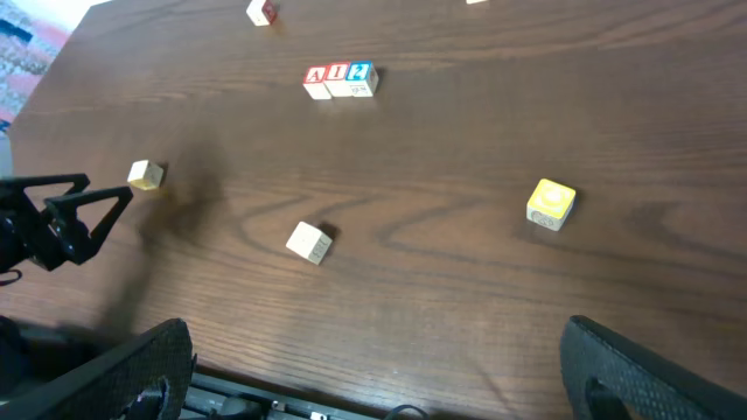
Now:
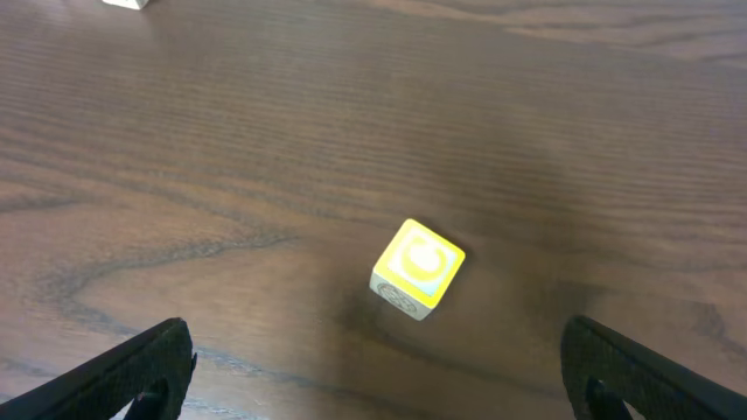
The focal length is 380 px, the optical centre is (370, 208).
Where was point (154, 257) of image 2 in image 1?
[416, 218]
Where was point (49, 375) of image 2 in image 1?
[388, 269]
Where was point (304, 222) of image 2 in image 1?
[485, 191]
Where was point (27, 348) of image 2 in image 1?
[374, 260]
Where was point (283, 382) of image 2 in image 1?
[489, 265]
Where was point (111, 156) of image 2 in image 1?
[382, 175]
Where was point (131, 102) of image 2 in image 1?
[383, 146]
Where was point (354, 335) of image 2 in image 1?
[522, 242]
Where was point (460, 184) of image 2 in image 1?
[574, 157]
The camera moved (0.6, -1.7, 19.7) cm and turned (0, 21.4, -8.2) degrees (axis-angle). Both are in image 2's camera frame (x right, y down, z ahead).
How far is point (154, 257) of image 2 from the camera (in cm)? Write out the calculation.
Match in image 1: (416, 218)
Lens distortion: small
With the camera's turn undone = (416, 218) rotated by (0, -21.4, 8.2) degrees = (270, 214)
Shift in x = 270 − 154 = 116 px
Pixels from centre = 270 − 370 = -100 px
Depth = (focal length × move right − pixels from centre × move ahead) / shift = (380 × 0.6 − (-100) × 19.7) / 116 = (228 − (-1970)) / 116 = 2198 / 116 = 18.9 cm
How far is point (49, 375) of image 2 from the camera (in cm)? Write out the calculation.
Match in image 1: (388, 269)
Lens distortion: small
With the camera's turn undone = (388, 269) rotated by (0, -21.4, 8.2) degrees = (232, 264)
Shift in x = 232 − 49 = 183 px
Pixels from centre = 232 − 370 = -138 px
Depth = (focal length × move right − pixels from centre × move ahead) / shift = (380 × 0.6 − (-138) × 19.7) / 183 = (228 − (-2718.6)) / 183 = 2946.6 / 183 = 16.1 cm
